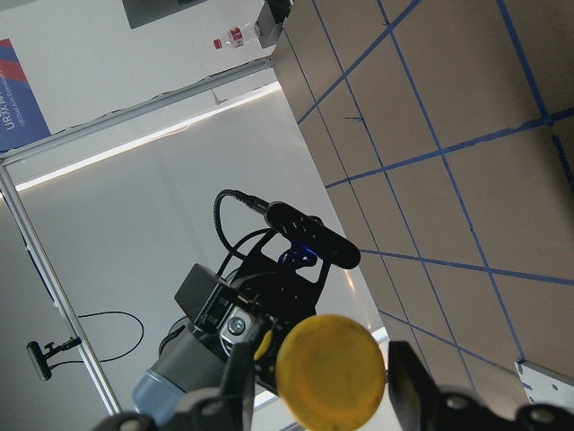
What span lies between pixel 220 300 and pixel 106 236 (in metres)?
2.033

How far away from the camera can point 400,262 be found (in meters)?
1.135

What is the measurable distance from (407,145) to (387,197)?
0.214 metres

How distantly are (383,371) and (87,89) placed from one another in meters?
2.541

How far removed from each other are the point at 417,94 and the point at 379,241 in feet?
1.766

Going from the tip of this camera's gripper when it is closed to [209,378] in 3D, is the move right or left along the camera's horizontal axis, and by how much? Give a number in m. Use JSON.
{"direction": "left", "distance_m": 0.090}

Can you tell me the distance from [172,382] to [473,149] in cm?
56.3

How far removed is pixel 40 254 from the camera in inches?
49.48

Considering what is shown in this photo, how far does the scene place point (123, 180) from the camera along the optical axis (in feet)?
6.825

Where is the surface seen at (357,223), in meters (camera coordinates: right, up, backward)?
(0.215, -0.024, -1.308)

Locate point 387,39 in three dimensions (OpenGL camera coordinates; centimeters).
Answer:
(18.1, 32.4, -77.0)

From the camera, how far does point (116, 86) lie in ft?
7.586

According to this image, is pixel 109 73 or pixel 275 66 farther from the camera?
pixel 109 73

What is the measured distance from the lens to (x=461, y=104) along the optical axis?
0.661m

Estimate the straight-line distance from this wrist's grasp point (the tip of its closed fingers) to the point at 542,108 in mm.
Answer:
518

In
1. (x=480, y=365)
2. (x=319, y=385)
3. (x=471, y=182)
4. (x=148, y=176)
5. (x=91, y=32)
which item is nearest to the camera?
(x=319, y=385)

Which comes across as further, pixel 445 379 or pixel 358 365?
pixel 445 379

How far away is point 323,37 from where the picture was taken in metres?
0.997

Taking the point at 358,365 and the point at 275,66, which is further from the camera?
the point at 275,66

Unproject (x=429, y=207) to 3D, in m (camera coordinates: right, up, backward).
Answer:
(0.296, 0.016, -0.880)

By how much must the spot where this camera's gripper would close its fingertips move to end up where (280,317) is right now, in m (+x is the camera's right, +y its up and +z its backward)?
(-0.018, -0.013, -0.128)

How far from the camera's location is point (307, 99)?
126.7cm

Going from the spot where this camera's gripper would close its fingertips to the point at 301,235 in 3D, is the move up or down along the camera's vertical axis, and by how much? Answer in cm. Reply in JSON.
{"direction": "up", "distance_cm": 4.1}

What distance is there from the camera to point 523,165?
596 millimetres

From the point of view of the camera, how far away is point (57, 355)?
4.487 feet

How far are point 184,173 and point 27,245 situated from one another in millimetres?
958

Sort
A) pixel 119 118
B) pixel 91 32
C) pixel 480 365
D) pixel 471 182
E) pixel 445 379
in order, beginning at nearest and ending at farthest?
pixel 471 182 < pixel 480 365 < pixel 445 379 < pixel 119 118 < pixel 91 32
